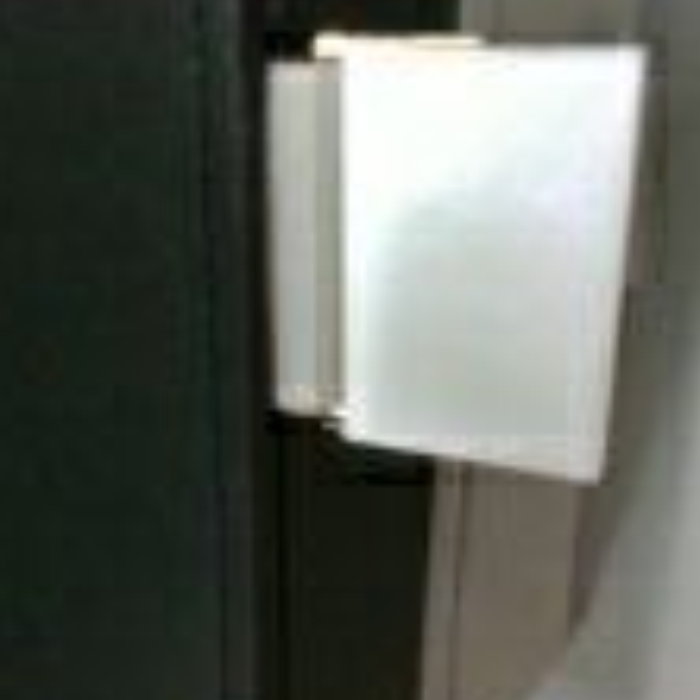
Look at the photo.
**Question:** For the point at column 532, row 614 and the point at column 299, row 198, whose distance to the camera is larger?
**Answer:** the point at column 532, row 614

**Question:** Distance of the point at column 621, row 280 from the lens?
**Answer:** ~3.8 inches

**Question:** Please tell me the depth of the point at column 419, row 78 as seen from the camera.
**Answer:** ~3.9 inches

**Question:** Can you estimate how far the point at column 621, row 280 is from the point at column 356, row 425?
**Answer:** ~1.4 inches

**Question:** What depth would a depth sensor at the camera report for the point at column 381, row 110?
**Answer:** ~4.0 inches

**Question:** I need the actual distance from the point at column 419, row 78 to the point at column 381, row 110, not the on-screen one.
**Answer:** ~0.2 inches

